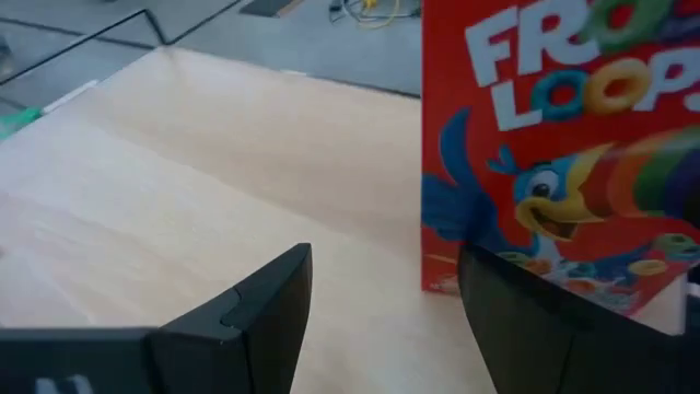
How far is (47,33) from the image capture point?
342.1cm

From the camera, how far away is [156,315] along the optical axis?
149 mm

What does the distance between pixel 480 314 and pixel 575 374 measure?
0.032m

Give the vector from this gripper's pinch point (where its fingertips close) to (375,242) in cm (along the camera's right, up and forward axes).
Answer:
(-0.1, -0.1, 4.7)

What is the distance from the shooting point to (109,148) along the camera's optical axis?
23.6 centimetres

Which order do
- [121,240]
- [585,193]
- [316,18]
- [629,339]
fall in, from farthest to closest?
[316,18] → [121,240] → [585,193] → [629,339]

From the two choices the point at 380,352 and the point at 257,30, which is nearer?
the point at 380,352

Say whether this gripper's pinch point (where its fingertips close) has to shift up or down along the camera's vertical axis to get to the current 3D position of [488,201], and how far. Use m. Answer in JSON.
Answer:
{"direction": "up", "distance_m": 0.018}

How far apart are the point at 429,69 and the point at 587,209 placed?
0.161 ft

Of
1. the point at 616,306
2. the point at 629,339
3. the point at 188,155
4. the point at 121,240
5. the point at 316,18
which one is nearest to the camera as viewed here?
the point at 629,339

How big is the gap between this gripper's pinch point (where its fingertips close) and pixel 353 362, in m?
0.044

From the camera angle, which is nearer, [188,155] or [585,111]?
[585,111]

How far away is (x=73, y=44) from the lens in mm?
3037

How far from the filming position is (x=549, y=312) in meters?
0.064

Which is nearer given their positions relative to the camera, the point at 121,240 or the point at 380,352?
the point at 380,352

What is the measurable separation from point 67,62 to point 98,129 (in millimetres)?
3634

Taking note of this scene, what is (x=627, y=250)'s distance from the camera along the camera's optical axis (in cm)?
8.6

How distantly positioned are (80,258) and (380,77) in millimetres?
2313

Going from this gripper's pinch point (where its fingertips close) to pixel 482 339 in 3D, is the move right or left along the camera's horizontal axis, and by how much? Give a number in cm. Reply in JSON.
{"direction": "right", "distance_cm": 2.2}

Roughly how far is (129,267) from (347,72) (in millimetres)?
2390

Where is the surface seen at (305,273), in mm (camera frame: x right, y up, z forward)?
(-13, -19, 92)

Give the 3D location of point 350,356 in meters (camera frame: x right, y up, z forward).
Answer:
(-0.001, -0.056, 0.126)

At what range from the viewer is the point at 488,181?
83 mm

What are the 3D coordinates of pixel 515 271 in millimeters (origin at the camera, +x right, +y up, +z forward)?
(38, -17, 83)

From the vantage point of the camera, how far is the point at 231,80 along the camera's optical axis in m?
0.272

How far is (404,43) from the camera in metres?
2.566

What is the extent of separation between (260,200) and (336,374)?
3.77 inches
